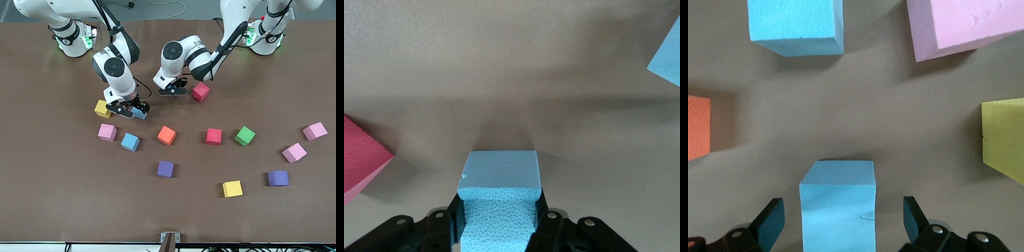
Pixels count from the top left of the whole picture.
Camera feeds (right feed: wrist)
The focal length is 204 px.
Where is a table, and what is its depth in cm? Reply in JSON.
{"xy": [887, 120], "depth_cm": 20.5}
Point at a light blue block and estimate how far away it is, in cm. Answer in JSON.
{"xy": [838, 206], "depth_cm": 15.3}
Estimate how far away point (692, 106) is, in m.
0.186
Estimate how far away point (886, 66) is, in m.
0.197
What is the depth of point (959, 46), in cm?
14.4
